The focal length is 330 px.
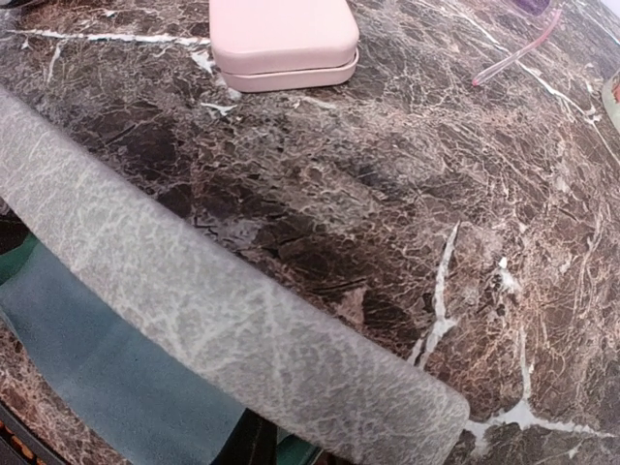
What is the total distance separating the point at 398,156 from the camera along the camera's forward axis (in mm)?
149

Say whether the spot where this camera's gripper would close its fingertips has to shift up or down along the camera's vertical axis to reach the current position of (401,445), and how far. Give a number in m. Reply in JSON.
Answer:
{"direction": "up", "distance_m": 0.021}

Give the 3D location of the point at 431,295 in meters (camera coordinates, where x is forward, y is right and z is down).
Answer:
(0.132, 0.055, 0.027)

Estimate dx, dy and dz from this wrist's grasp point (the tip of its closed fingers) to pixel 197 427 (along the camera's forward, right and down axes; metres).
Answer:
(0.007, -0.037, 0.017)

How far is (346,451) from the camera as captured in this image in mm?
40

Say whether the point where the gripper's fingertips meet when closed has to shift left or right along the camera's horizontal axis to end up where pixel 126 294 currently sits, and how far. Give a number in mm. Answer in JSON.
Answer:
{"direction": "left", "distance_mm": 26}

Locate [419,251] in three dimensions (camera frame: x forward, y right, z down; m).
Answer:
(0.137, 0.051, 0.008)

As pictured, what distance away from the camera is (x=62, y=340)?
102mm

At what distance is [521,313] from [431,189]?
0.076 meters

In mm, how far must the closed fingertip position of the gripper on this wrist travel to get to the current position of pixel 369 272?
60

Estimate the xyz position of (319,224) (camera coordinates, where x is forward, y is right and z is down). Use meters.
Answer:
(0.136, 0.007, -0.004)

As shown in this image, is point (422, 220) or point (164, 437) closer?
point (164, 437)

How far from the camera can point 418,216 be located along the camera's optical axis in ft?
0.464

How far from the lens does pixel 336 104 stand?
6.07 inches

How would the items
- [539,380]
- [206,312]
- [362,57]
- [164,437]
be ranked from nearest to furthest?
[206,312], [164,437], [539,380], [362,57]

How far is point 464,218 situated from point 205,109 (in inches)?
5.24

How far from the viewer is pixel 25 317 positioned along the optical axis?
102 millimetres

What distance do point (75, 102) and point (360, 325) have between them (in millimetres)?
184

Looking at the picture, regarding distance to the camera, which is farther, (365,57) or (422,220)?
(365,57)

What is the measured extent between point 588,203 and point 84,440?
0.300 meters

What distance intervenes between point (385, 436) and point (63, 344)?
0.398 feet

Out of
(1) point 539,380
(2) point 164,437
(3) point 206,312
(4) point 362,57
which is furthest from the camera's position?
(4) point 362,57

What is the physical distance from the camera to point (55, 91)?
0.145 metres

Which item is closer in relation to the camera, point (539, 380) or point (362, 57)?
point (539, 380)

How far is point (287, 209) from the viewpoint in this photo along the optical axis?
137mm

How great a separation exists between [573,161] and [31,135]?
25.9 cm

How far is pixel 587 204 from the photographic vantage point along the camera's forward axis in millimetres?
156
